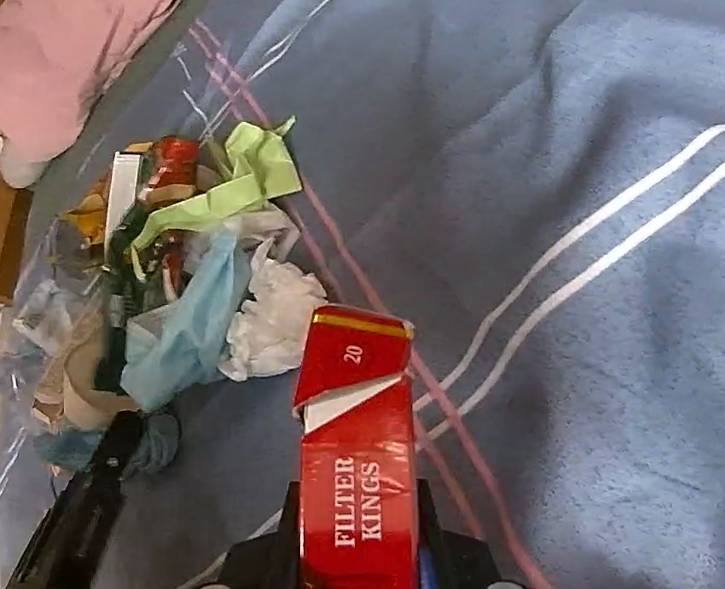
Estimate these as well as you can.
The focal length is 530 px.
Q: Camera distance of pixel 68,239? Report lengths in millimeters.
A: I'd estimate 346 mm.
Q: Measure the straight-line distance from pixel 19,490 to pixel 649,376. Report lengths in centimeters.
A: Approximately 59.8 cm.
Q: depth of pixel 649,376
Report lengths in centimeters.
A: 14.1 cm, roughly.
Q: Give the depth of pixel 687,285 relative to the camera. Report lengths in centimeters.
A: Looks like 14.3 cm.
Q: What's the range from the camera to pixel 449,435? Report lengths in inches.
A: 7.1 in from the camera.
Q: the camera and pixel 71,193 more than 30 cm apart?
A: Yep
